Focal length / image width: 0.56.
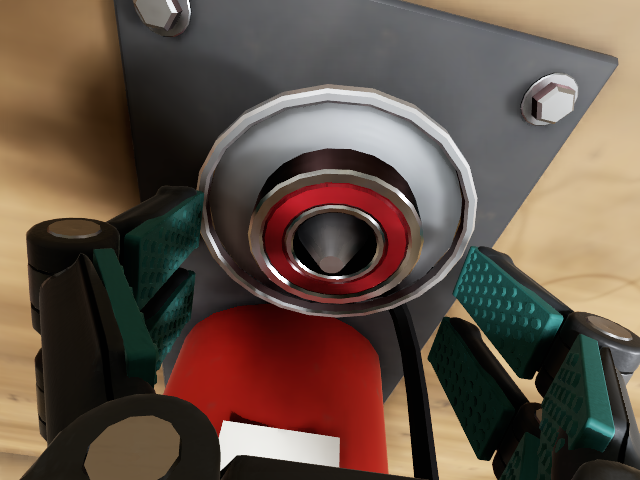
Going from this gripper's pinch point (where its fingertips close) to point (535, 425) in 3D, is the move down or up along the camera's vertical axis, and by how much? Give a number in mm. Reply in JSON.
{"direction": "down", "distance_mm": 29}

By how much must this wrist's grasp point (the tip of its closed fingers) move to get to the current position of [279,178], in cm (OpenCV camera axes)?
(-1.6, -3.8, -1.0)

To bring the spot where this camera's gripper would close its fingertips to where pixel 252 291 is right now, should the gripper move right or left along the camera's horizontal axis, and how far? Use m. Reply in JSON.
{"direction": "left", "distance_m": 0.032}

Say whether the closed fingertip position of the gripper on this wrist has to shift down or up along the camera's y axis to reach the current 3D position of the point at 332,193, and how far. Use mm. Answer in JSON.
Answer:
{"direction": "up", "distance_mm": 33}

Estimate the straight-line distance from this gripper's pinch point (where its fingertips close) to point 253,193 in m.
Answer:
0.046

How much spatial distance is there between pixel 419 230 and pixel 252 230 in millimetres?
57

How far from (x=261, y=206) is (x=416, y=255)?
0.186ft

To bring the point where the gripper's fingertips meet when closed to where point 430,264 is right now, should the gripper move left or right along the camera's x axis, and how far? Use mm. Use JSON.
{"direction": "right", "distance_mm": 44}

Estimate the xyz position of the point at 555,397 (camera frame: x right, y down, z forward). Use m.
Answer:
(0.050, 0.034, 0.078)

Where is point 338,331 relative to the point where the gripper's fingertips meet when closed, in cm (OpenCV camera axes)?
(1.0, 4.4, 11.9)

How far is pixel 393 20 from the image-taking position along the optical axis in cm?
13.9

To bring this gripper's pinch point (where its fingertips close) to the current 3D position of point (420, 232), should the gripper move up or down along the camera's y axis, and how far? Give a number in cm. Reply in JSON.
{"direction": "up", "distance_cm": 2.1}

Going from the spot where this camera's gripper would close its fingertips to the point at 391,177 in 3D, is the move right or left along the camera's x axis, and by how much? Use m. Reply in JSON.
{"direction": "right", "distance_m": 0.020}

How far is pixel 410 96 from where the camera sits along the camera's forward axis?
0.514ft

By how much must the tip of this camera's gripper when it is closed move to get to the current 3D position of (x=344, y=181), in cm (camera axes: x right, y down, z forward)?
(0.5, -3.6, -1.6)

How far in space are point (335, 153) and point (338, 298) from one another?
0.059m

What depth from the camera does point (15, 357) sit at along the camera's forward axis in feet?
1.083

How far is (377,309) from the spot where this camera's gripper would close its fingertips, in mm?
46

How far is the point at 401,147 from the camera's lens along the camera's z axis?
0.121 metres

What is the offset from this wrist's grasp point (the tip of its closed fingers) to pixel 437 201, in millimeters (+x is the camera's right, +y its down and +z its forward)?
(40, -32, 6)
